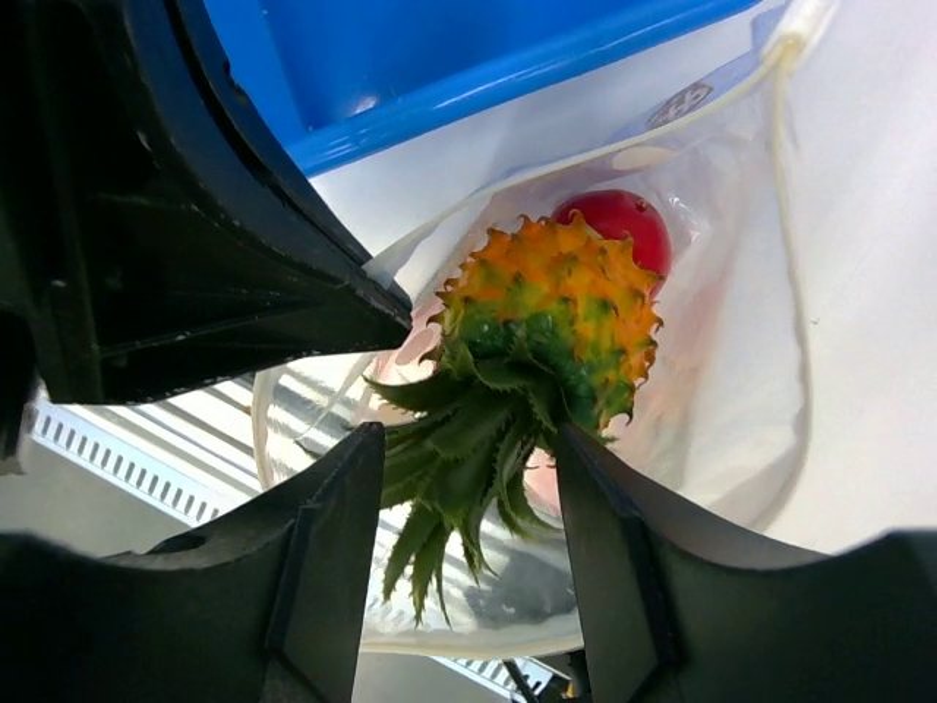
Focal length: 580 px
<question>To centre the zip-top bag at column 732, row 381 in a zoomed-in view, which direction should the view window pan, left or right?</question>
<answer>right</answer>
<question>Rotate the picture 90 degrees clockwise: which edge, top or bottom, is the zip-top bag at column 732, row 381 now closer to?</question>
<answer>bottom</answer>
